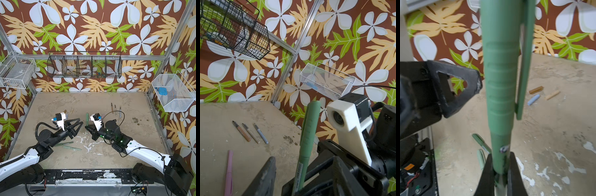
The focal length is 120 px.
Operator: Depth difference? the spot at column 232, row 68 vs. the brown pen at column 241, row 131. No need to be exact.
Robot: roughly 0.10 meters
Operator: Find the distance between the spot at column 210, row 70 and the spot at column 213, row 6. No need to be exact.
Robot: roughly 0.23 meters
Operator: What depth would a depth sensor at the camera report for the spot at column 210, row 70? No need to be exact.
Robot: roughly 0.53 meters
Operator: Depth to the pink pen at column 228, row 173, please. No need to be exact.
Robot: roughly 0.34 meters
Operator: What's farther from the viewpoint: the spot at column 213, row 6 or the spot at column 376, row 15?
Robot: the spot at column 376, row 15
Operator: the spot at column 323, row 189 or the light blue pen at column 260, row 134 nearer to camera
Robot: the spot at column 323, row 189
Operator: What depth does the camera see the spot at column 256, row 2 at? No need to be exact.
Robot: roughly 0.52 meters
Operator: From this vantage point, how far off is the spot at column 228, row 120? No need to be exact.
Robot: roughly 0.53 meters
